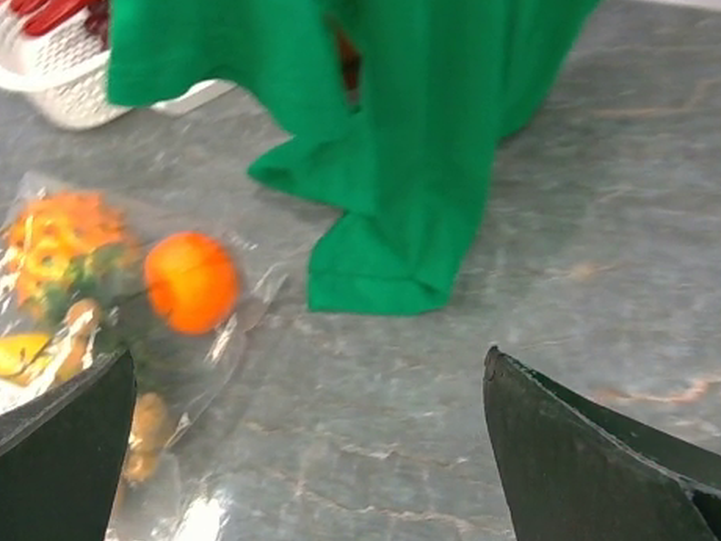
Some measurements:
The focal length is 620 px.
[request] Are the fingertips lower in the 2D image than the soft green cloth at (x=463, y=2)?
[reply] yes
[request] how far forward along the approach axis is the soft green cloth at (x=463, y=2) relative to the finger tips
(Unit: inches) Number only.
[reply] 10.4
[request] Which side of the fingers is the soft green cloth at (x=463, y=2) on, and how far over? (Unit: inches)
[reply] 3.5 right
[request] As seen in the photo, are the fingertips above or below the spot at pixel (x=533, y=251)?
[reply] below
